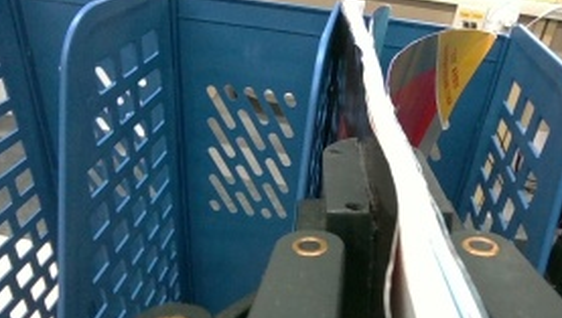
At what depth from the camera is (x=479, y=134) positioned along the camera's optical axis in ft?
0.713

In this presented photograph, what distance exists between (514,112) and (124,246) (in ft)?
0.607

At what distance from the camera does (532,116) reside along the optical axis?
161mm

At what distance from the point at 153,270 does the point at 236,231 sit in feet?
0.190

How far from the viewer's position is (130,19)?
0.185 metres

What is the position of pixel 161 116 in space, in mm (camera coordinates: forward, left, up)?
(231, 60, 22)

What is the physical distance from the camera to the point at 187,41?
0.228 m

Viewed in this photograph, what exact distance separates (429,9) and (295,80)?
111.0cm

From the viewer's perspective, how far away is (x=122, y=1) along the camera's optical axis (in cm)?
17.7

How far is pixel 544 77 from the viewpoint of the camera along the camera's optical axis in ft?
0.503

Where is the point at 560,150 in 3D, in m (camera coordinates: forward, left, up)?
(0.135, -0.092, 0.003)

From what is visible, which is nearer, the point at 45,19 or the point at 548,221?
the point at 548,221

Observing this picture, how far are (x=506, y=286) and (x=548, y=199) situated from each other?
9.8 cm

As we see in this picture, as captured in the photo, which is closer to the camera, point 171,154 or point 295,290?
point 295,290

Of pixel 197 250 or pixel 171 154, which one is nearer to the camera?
pixel 171 154

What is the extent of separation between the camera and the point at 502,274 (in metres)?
0.063

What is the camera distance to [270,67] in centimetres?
22.8

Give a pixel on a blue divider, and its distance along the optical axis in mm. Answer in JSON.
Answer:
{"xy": [124, 156], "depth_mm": 216}
